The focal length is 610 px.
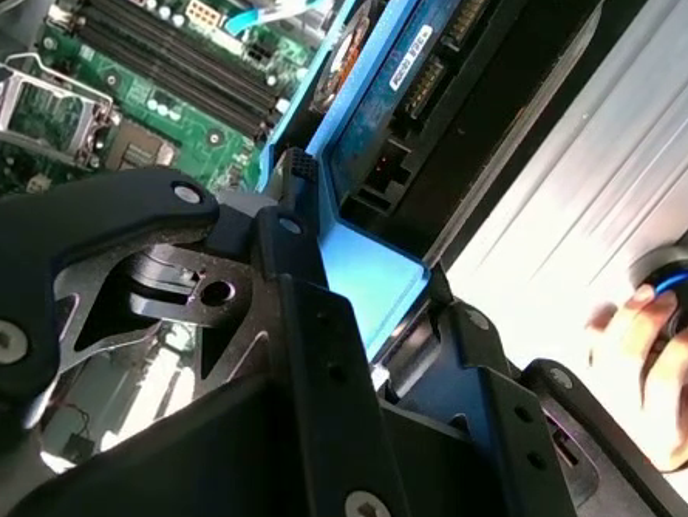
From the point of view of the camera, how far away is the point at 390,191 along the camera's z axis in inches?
5.97

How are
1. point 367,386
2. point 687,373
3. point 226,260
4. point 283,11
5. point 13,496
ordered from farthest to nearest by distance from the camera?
point 687,373, point 283,11, point 226,260, point 367,386, point 13,496

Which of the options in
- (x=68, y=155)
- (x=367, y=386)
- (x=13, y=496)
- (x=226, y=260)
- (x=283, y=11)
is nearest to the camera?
(x=13, y=496)

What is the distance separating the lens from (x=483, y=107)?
14.5 centimetres

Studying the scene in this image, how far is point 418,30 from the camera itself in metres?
0.146

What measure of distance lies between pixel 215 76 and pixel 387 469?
13.94 inches

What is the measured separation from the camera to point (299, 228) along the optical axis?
11.8cm

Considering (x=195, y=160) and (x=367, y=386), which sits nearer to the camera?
(x=367, y=386)

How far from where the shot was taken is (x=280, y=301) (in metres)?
0.091

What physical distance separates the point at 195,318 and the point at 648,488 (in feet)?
0.266

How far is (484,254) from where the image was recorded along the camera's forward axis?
0.458 m

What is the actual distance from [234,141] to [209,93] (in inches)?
1.38

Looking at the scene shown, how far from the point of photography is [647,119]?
41.9cm

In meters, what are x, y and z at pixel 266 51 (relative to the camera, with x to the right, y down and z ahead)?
(-0.047, -0.126, 0.373)

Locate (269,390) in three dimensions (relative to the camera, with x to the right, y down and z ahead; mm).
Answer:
(-10, 18, 82)

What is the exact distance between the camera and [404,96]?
14.8 cm

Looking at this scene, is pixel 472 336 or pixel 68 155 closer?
pixel 472 336

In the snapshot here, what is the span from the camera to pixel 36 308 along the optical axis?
7.1 cm

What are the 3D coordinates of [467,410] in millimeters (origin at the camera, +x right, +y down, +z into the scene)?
(20, 25, 99)

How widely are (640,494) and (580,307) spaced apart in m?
0.401

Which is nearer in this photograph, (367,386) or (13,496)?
(13,496)

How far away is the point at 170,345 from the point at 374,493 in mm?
425

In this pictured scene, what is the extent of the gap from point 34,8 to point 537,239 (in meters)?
0.376
